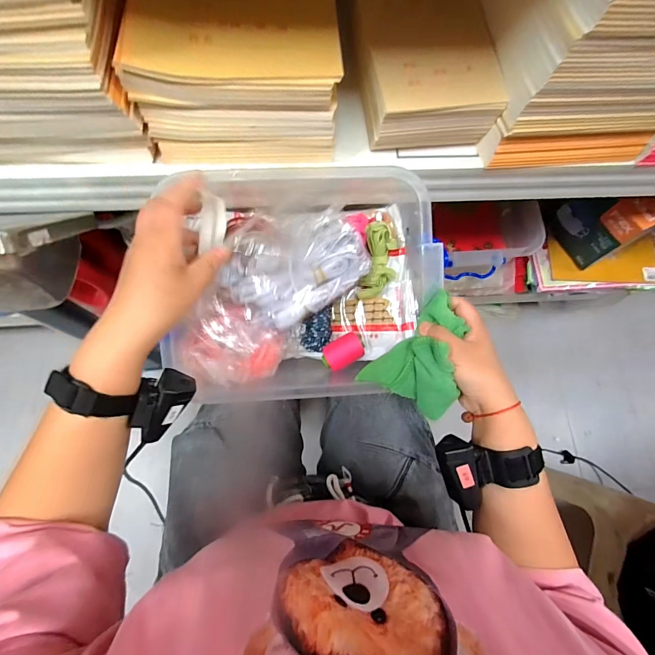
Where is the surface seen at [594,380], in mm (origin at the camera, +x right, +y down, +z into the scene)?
(778, 153, 1017)

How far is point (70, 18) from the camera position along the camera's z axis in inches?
10.17

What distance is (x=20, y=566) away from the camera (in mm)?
230

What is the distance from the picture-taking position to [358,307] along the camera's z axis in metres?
0.458

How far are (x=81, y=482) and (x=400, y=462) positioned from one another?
0.358 m

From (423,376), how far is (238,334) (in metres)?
0.217

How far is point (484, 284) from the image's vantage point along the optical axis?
742mm

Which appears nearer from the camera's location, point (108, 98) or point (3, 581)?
point (3, 581)

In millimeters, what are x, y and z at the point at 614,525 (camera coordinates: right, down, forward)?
(503, 346, 613)

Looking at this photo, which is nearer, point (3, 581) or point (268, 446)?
point (3, 581)

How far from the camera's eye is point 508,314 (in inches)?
39.34

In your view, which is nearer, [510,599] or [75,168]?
[510,599]

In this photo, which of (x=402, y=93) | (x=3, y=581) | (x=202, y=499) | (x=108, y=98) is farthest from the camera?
(x=202, y=499)

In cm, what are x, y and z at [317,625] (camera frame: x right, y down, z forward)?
(-0.5, 16.6, 19.4)

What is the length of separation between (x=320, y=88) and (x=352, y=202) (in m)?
0.158

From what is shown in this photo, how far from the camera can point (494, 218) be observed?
0.660 metres

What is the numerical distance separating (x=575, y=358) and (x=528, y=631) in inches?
39.34

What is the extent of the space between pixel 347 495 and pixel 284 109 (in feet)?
1.453

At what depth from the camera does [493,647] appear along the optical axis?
19.4cm

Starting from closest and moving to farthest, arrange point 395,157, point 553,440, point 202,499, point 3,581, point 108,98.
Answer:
1. point 3,581
2. point 108,98
3. point 395,157
4. point 202,499
5. point 553,440

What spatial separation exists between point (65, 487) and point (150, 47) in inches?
15.28

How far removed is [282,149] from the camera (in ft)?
1.251

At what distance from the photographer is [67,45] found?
272mm
